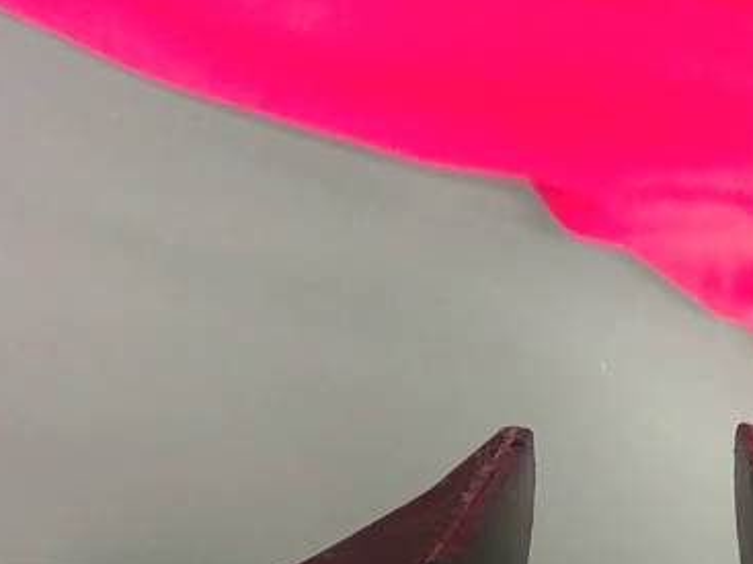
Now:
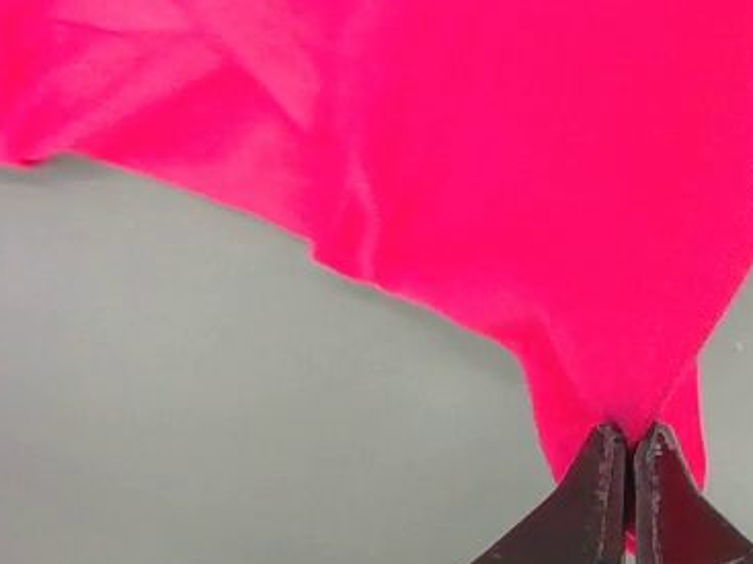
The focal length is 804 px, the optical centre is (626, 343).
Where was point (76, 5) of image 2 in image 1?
out of view
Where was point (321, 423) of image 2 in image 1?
[242, 373]
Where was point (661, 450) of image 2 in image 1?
on the gripper
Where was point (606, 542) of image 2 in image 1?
on the gripper
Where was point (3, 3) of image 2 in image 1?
out of view
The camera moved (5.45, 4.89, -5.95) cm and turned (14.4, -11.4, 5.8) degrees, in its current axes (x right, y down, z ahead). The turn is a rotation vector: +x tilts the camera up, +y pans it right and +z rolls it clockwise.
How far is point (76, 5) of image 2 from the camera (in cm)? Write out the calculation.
In image 1: out of view, so can't triangulate
Depth ≈ 28.7 cm
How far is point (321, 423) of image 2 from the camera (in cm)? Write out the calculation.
In image 1: (242, 373)
Lens distortion: small
Without the rotation = (242, 373) rotated by (-14.4, 11.4, -5.8) degrees = (426, 603)
Parallax in y = 603 − 423 = 180 px
Pixels from centre = 603 − 343 = 260 px
Depth = (focal length × move down − pixels from centre × move ahead) / parallax = (804 × 4.89 − 260 × (-5.95)) / 180 = (3931.56 − (-1547)) / 180 = 5478.56 / 180 = 30.4 cm
